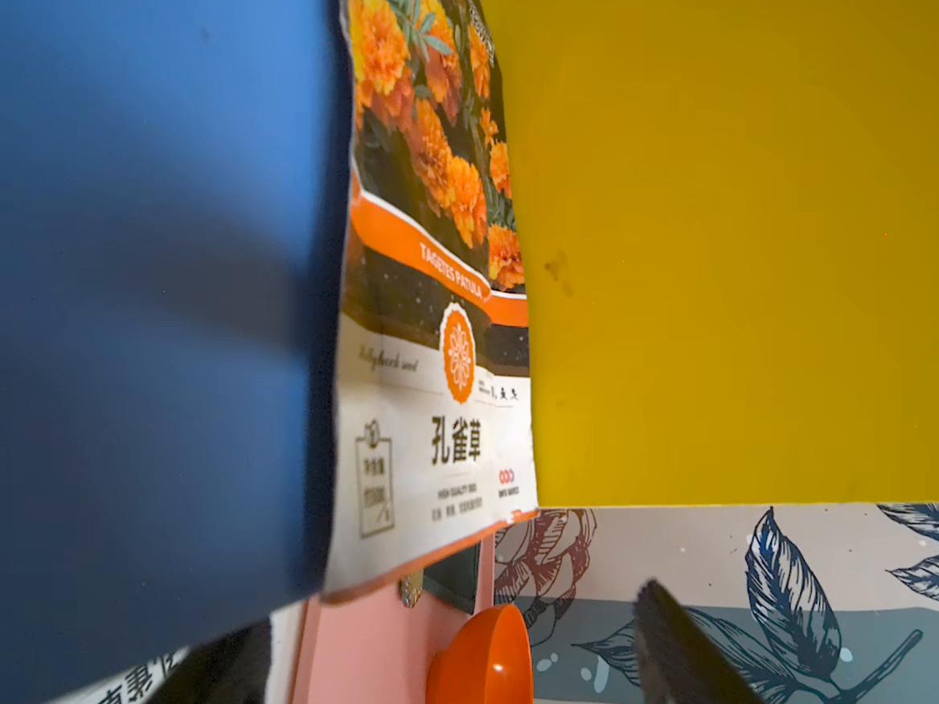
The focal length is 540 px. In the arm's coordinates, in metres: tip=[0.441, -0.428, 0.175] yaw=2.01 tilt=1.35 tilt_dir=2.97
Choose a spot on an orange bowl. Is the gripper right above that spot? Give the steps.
Orange bowl: pixel (481, 673)
Spot straight below the gripper: (402, 605)
Offset right in the image ≈ 0.295 m
Offset up in the image ≈ -0.048 m
Image right, in the arm's axes = (cos(yaw), sin(yaw)) = (cos(2.01), sin(2.01)) = (-0.425, 0.905)
Image up, in the arm's axes = (-sin(yaw), cos(yaw)) = (-0.905, -0.425)
Move = offset right · image right + offset up · image up = 0.295 · (-0.425, 0.905) + (-0.048) · (-0.905, -0.425) = (-0.082, 0.287) m
New position = tip + move = (0.441, -0.428) + (-0.082, 0.287) = (0.359, -0.141) m
Length of the move = √((-0.082)² + 0.287²) = 0.298 m
Lined up (within 0.02 m)? 0.298 ≥ 0.02, so no
